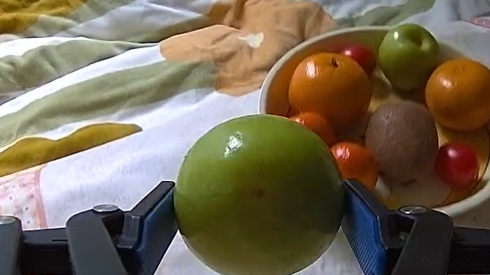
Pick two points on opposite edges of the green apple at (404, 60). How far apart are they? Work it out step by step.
True size ≈ 5.3 cm
Edge pixels: (390, 83), (424, 28)
Size in pixels = √((424 - 390)² + (83 - 28)²) = 65 px
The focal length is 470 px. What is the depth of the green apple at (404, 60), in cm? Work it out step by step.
Depth = focal length · true size / size in pixels = 470 · 5.3 / 65 = 38.3 cm
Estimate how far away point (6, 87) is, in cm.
69.9
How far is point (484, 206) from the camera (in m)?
0.300
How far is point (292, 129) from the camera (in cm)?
12.7
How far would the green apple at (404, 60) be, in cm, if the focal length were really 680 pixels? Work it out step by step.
Depth = focal length · true size / size in pixels = 680 · 5.3 / 65 = 55.4 cm
